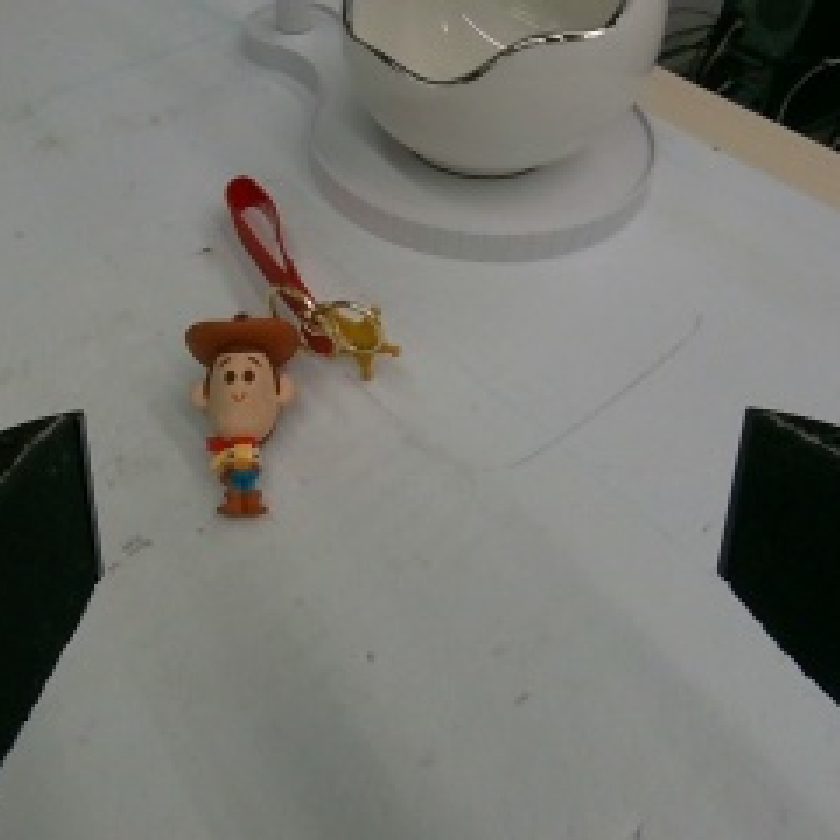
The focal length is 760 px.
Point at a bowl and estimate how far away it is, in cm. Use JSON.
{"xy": [505, 68], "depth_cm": 27.6}
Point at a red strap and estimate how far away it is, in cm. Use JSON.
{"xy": [264, 239], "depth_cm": 34.0}
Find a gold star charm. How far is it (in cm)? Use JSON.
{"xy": [358, 330], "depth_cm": 27.7}
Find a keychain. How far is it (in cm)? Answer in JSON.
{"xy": [260, 376], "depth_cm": 26.0}
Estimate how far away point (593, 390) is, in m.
0.28
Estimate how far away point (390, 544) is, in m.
0.24
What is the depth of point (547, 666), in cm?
22.0
